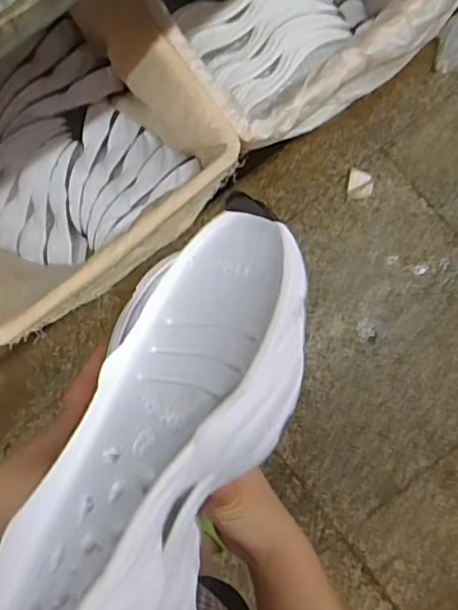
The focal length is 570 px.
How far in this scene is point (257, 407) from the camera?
0.268m

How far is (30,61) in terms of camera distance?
1.047 metres

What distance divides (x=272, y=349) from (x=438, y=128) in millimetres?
1217

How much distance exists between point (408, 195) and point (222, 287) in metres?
1.108

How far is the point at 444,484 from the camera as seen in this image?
1247mm

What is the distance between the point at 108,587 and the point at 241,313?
0.139m

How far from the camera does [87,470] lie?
306mm

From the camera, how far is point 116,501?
287 millimetres

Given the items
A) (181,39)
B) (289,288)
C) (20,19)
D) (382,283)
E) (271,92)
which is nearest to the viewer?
(289,288)

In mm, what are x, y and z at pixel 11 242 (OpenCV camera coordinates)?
(-418, -121, 1067)

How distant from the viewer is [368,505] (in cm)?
124.7

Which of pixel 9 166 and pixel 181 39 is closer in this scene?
pixel 181 39

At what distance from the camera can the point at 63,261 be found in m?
1.088

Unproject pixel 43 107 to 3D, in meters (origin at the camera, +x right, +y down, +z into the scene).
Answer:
(-0.349, -0.371, 1.043)

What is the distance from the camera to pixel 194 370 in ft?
0.986

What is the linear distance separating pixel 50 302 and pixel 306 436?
0.679m

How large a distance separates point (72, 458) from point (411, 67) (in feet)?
4.253

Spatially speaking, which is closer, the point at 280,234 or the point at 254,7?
the point at 280,234

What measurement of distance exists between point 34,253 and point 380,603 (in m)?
1.012

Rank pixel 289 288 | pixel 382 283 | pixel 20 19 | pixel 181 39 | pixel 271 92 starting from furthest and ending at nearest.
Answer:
pixel 382 283
pixel 271 92
pixel 181 39
pixel 20 19
pixel 289 288

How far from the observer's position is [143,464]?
28.7 cm

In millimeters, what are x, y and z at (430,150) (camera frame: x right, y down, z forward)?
(458, -355, 1312)

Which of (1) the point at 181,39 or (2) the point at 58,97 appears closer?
(1) the point at 181,39
